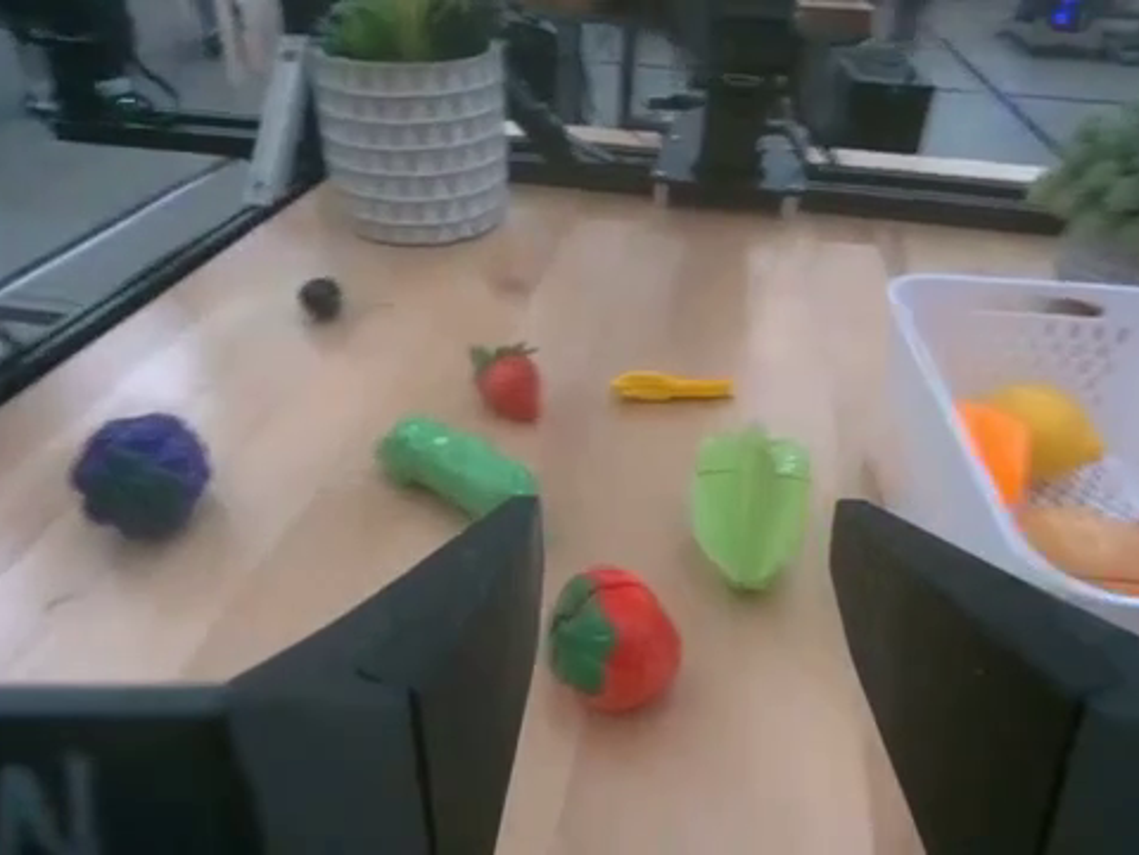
Q: Which side of the red toy strawberry seen at column 506, row 378 would I tap, right or left as seen in the image, to move it farther from the lemon?
A: Right
Q: Should a person facing the camera turn left to look at the lemon?
A: Yes
